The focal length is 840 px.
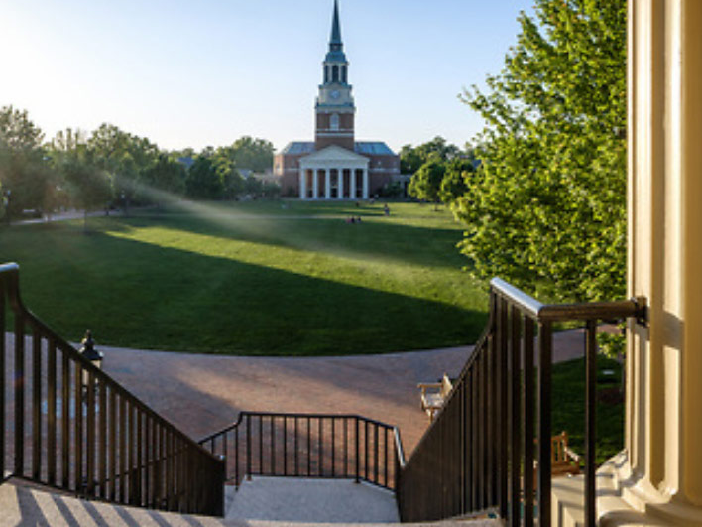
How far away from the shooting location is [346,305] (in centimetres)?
3145

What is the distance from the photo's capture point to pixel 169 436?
645 cm

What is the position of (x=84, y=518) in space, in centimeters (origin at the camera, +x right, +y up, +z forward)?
(-108, -103, 333)

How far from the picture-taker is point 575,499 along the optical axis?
2.93 meters

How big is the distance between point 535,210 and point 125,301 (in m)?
21.2

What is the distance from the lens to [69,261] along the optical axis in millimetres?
42881

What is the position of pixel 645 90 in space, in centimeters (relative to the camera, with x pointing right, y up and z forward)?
(90, 53, 267)

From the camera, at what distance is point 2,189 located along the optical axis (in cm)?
4526

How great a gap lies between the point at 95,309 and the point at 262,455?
19.1 metres

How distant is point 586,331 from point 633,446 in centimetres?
41

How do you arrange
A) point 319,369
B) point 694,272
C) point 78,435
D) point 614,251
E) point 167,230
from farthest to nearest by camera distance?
1. point 167,230
2. point 319,369
3. point 614,251
4. point 78,435
5. point 694,272

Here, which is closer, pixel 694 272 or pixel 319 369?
pixel 694 272

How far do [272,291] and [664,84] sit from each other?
32.7 meters

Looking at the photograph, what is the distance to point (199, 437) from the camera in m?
13.4

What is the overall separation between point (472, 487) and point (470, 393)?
0.47 m

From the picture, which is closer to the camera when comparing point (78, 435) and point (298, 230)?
point (78, 435)

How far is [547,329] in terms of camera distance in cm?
260

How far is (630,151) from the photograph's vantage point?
2.82 metres

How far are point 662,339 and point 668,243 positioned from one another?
284 millimetres

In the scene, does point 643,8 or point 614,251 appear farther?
point 614,251

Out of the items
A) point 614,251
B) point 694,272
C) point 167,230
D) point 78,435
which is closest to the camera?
point 694,272

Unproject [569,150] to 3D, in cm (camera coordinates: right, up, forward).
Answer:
(322, 167, 1278)

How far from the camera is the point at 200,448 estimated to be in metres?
7.31
